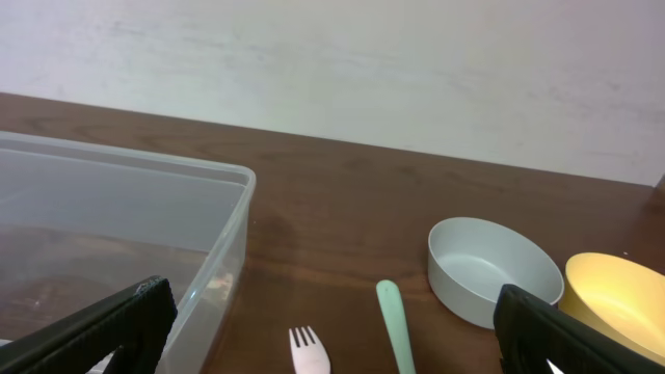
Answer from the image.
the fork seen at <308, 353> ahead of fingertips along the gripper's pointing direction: 103 mm.
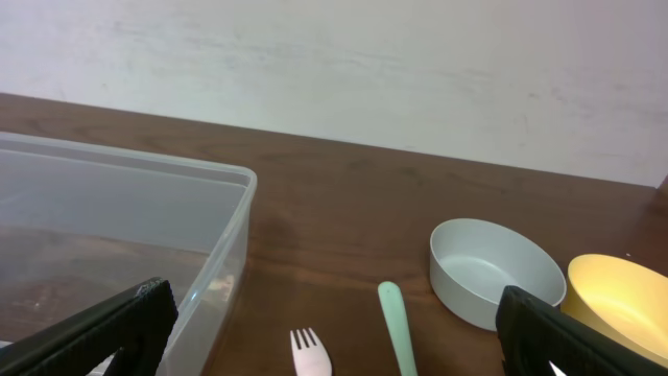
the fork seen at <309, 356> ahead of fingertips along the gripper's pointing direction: 102 mm.
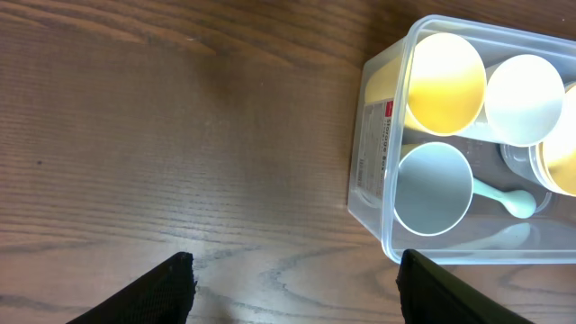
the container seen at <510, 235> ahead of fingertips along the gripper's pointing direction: 198 mm.
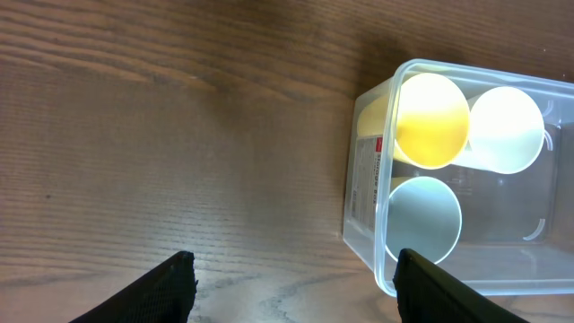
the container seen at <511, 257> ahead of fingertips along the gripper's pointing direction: 206 mm.
